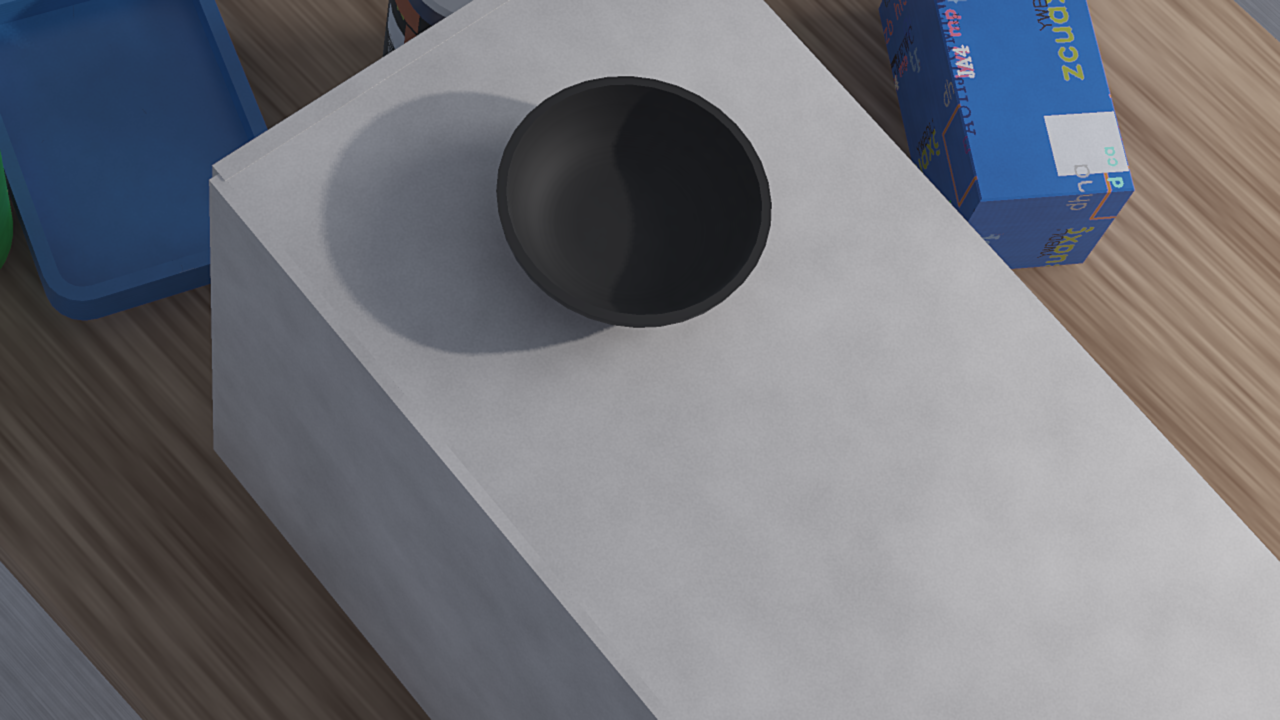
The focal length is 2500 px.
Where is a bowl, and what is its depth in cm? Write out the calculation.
Location: (633, 201)
Edge pixels: (497, 202), (771, 202)
Size in pixels = 771 - 497 = 274 px
Actual size ≈ 8.2 cm
Distance = focal length * actual size / size in pixels = 2500 * 8.2 / 274 = 74.8 cm
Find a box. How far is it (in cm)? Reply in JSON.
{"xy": [1011, 120], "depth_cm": 97.7}
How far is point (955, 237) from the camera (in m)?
0.78
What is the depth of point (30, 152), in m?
0.98
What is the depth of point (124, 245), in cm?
97.0
